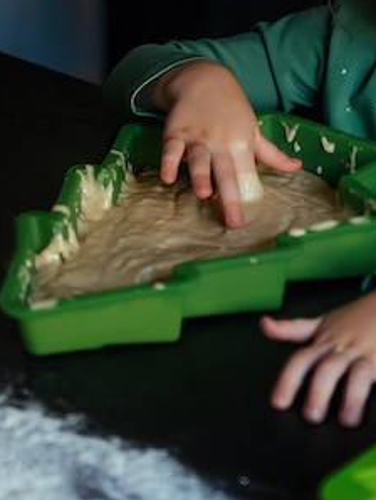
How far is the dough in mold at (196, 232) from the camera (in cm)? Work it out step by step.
Endpoints: (33, 273), (351, 212)
Actual size ≈ 16.0 cm
Size in pixels = √((351 - 33)² + (273 - 212)²) = 324 px
Focal length ≈ 2260 px
Depth = focal length × actual size / size in pixels = 2260 × 16.0 / 324 = 111.6 cm
